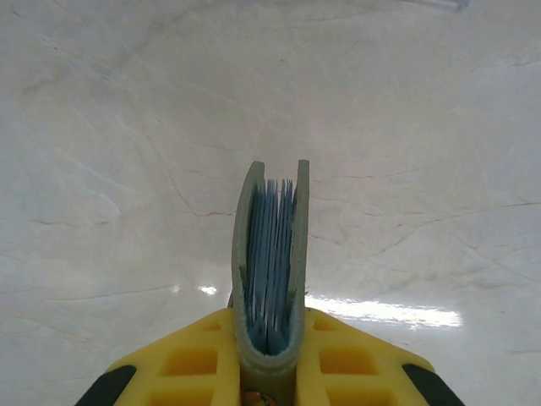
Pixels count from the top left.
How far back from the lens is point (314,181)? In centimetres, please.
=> Estimated at 20 cm.
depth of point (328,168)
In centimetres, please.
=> 20 cm.
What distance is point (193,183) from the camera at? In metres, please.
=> Depth: 0.20 m.
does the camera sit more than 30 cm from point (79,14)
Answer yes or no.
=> No
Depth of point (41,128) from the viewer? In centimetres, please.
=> About 20 cm from the camera.
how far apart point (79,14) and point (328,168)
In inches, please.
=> Just about 7 in.
